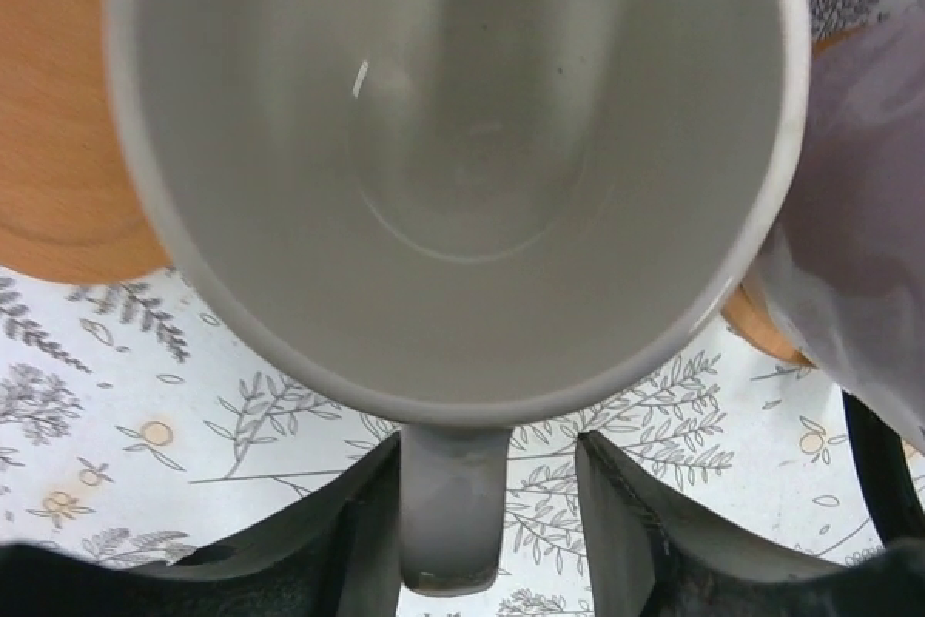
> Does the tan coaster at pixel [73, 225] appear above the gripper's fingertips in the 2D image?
yes
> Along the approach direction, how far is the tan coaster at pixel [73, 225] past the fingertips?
about 0.045 metres
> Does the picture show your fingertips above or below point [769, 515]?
above
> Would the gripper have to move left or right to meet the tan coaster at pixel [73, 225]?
left
